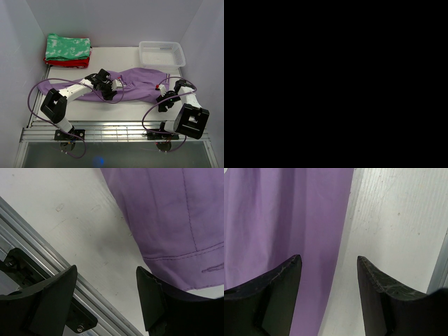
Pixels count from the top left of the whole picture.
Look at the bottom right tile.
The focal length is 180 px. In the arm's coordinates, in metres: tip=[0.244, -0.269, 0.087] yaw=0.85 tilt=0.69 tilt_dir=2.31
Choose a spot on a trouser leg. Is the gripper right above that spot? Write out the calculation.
Trouser leg: pixel (283, 196)
Where the gripper would land: (325, 243)
Gap right in the image ~ -0.045 m
Gap up in the image ~ 0.053 m
Image right, in the arm's axes = (cos(yaw), sin(yaw)) = (cos(0.85), sin(0.85)) = (0.660, 0.751)
Image up, in the arm's axes = (-sin(yaw), cos(yaw)) = (-0.751, 0.660)
Move = gap right * image right + gap up * image up = -0.045 * (0.660, 0.751) + 0.053 * (-0.751, 0.660) = (-0.070, 0.001) m
New position = tip + move = (0.244, -0.269) + (-0.070, 0.001) = (0.174, -0.268) m
Length of the move = sqrt((-0.070)**2 + 0.001**2) = 0.070 m
Lined up (within 0.02 m)? 0.070 >= 0.02, so no
